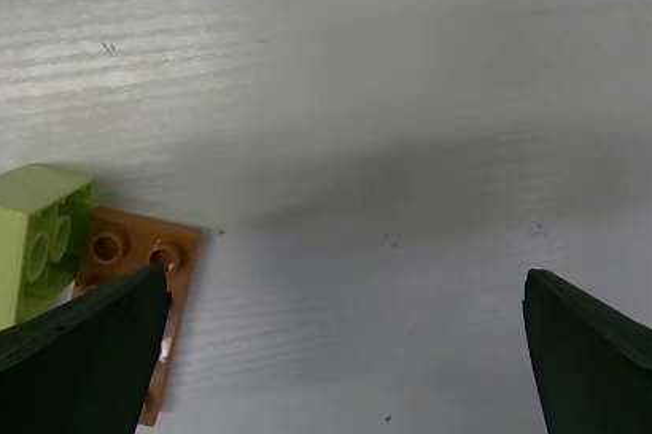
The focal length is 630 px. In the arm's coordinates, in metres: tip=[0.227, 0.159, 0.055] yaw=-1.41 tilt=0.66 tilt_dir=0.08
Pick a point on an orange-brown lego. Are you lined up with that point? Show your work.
Orange-brown lego: pixel (124, 240)
Where the gripper would land, going straight down: (339, 234)
Offset right in the picture ≈ -0.061 m
Offset up in the picture ≈ 0.003 m
Picture right, in the arm's axes = (cos(yaw), sin(yaw)) = (cos(-1.41), sin(-1.41)) = (0.160, -0.987)
Picture up, in the arm's axes = (-sin(yaw), cos(yaw)) = (0.987, 0.160)
Move = offset right · picture right + offset up · picture up = -0.061 · (0.160, -0.987) + 0.003 · (0.987, 0.160) = (-0.007, 0.061) m
New position = tip + move = (0.227, 0.159) + (-0.007, 0.061) = (0.220, 0.220) m
Length of the move = √((-0.007)² + 0.061²) = 0.061 m
Lined up (within 0.02 m)? 0.061 ≥ 0.02, so no
